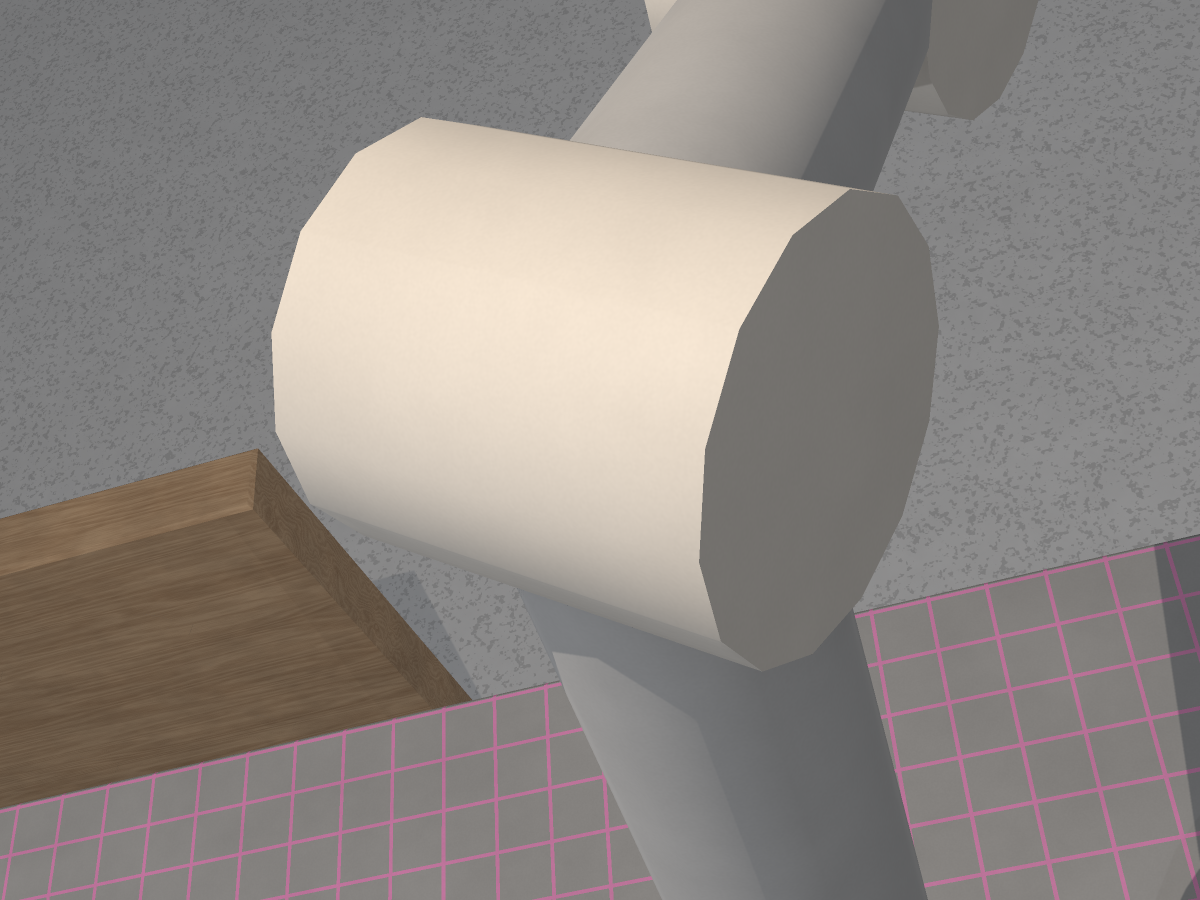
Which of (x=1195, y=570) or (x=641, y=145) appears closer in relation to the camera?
(x=641, y=145)

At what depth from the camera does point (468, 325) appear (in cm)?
28.9

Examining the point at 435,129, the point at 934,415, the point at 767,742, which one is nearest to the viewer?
the point at 435,129

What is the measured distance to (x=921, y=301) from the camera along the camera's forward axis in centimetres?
31.6

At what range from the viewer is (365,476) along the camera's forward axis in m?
0.310

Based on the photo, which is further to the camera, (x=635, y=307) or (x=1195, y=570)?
(x=1195, y=570)

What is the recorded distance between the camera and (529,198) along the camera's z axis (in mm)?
295

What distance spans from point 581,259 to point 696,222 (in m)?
0.020

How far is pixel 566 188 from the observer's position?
0.966 ft

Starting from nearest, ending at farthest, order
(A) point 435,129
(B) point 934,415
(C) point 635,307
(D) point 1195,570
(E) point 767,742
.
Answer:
(C) point 635,307 < (A) point 435,129 < (E) point 767,742 < (D) point 1195,570 < (B) point 934,415

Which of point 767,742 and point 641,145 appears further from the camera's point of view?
point 767,742

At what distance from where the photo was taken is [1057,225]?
6.927 ft

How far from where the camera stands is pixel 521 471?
11.24 inches

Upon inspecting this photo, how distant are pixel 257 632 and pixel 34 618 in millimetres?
202

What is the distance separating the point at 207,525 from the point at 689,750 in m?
1.215

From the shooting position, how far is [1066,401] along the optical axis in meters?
1.963

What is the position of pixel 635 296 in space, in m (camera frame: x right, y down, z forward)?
(0.006, -0.024, 0.274)

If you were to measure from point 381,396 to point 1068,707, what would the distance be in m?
0.506

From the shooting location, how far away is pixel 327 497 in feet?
1.063

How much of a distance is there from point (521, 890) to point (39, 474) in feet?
6.140

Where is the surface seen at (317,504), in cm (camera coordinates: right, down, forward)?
(-5.3, 1.0, 32.8)

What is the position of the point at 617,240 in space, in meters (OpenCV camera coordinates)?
(0.003, -0.034, 0.282)

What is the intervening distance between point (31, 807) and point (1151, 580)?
1.832ft
